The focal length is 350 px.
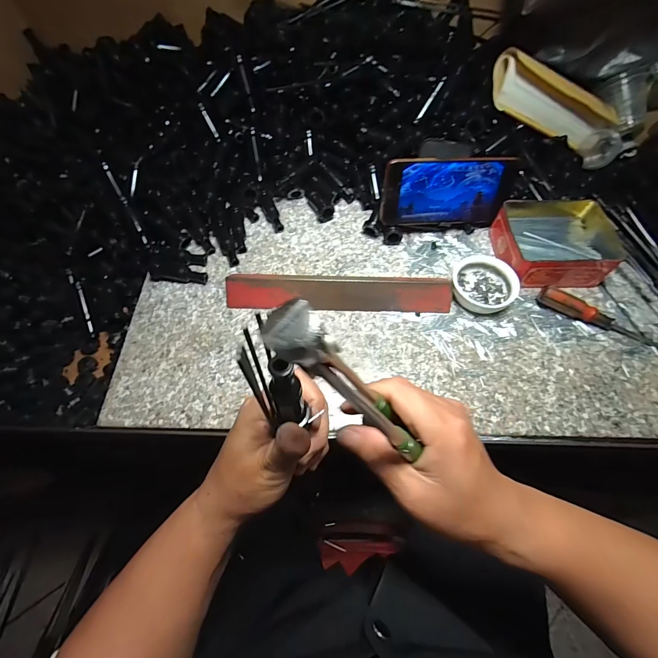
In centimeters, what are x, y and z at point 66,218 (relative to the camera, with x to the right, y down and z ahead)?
(-32.1, -13.6, 43.2)

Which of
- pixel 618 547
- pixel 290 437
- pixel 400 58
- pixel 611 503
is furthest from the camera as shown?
pixel 611 503

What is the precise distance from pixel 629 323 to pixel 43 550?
147.4 cm

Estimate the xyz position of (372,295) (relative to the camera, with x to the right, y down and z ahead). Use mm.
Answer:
(50, -39, 410)

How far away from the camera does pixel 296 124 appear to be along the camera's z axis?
1.679 feet

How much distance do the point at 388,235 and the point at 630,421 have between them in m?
0.327

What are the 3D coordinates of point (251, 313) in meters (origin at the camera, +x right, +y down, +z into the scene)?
(-0.090, -0.018, 0.412)

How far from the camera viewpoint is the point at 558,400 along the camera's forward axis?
36.4 cm

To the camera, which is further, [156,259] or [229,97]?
[229,97]

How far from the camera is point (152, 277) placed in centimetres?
43.2

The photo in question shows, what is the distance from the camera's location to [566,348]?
396 mm

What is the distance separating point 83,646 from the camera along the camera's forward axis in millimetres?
227

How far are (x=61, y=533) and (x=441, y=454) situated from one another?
1.343m

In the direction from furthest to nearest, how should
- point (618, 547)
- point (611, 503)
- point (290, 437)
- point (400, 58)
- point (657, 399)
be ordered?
point (611, 503) → point (400, 58) → point (657, 399) → point (618, 547) → point (290, 437)

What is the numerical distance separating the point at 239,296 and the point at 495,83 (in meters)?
0.454

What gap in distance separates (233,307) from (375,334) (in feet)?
0.557

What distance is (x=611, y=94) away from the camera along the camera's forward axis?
553mm

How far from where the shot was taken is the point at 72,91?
51.9cm

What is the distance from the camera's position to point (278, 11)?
498mm

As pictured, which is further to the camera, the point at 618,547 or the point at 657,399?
the point at 657,399

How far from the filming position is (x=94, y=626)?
0.231m

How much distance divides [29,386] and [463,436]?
44.0 cm
